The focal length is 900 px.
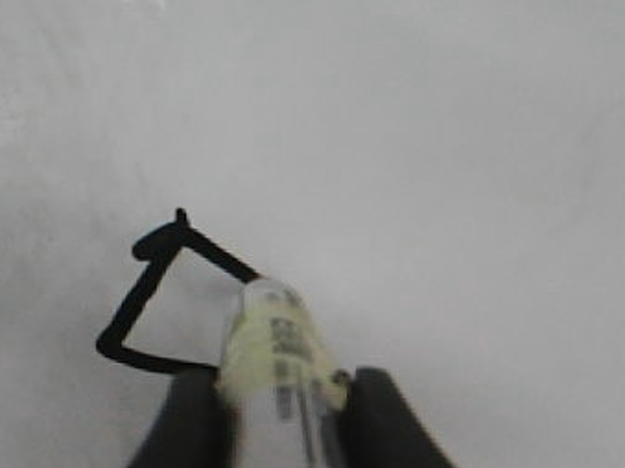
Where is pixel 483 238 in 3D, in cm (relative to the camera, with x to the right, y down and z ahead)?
(3.2, 0.1, 17.1)

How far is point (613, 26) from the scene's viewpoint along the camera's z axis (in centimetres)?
15.6

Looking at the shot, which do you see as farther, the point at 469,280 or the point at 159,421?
the point at 469,280

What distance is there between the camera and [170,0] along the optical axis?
0.181 metres

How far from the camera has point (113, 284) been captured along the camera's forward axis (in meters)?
0.198

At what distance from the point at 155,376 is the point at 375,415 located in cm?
10.7

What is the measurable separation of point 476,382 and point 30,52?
4.57 inches

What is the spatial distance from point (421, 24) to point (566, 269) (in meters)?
0.052

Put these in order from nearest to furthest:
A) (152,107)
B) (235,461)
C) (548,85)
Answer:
(235,461) < (548,85) < (152,107)

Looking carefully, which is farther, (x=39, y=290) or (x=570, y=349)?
(x=39, y=290)

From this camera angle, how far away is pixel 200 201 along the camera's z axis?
0.616ft

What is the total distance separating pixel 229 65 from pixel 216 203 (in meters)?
0.029

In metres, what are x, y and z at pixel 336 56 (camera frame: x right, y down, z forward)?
(0.005, -0.034, 0.173)

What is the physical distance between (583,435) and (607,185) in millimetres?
48

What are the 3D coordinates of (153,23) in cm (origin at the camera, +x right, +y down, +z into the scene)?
(-3.3, -4.3, 18.3)

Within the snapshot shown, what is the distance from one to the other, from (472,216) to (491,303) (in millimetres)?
17

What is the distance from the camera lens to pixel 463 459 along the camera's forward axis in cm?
18.2

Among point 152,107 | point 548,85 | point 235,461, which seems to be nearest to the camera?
point 235,461

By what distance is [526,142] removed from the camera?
16.5 centimetres

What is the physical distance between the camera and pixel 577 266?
0.546ft

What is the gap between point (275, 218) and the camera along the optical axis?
0.601 feet

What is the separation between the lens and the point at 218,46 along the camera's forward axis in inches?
7.07

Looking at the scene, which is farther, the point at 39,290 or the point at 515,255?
the point at 39,290
